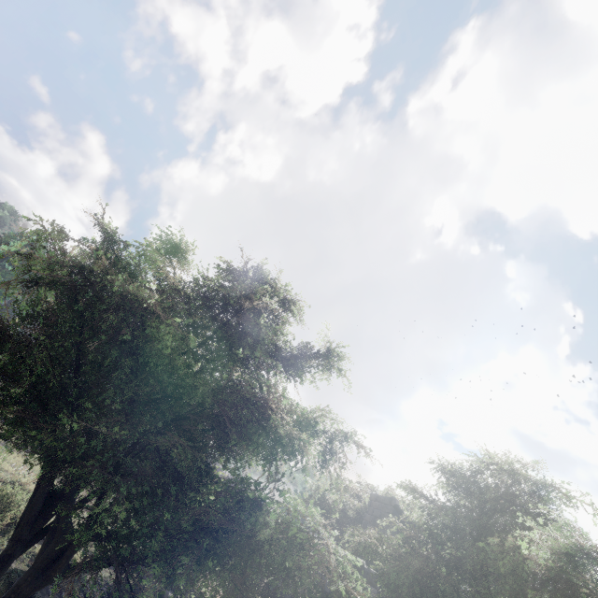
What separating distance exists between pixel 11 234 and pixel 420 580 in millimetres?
39521

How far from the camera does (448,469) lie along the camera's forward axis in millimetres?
7633

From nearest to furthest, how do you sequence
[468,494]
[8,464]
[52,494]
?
[52,494]
[468,494]
[8,464]

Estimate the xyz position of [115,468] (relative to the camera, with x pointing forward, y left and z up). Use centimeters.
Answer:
(450, 276, -255)

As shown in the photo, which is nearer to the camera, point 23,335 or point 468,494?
point 23,335

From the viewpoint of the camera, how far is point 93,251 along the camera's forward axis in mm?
3924

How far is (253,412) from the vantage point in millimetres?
4375

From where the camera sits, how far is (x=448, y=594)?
578 centimetres

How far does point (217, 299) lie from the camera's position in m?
5.88

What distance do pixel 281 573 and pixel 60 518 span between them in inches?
153

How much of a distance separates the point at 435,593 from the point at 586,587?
4.12 meters

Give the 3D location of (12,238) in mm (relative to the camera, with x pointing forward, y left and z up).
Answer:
(28703, 27492, 5785)

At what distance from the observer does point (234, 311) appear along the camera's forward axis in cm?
601

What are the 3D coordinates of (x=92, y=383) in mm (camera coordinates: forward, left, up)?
(5051, 3496, -1428)

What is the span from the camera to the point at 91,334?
458 cm

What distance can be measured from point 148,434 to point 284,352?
349 cm

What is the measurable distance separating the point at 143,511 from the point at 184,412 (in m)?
1.25

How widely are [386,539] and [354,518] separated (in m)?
14.2

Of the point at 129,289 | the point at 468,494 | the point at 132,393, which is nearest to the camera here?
the point at 129,289

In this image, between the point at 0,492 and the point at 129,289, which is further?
the point at 0,492

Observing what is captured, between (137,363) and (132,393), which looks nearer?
(132,393)

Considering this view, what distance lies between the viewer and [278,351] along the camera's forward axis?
23.8ft

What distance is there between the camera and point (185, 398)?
413 cm
